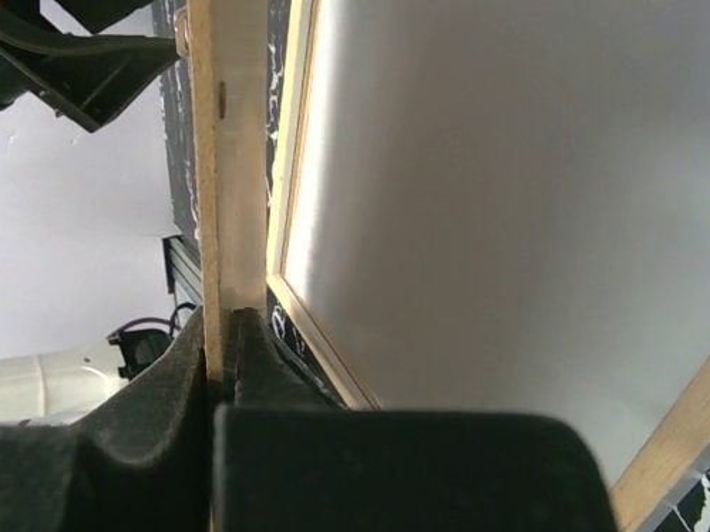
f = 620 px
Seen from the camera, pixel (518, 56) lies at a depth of 283 mm.
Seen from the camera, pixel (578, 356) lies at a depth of 292 mm.
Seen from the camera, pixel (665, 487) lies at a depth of 264 mm.
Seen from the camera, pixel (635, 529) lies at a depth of 276 mm.
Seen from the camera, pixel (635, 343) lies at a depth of 266 mm.
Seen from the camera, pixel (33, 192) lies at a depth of 819 mm.
